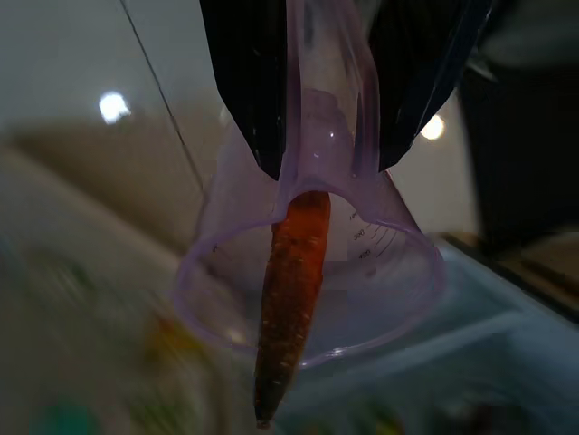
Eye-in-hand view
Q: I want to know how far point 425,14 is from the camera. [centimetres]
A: 6.7
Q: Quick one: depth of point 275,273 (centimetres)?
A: 10.4
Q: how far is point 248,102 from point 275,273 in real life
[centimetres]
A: 5.0
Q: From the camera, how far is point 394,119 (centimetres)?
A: 8.2
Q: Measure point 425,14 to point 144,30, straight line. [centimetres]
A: 66.8
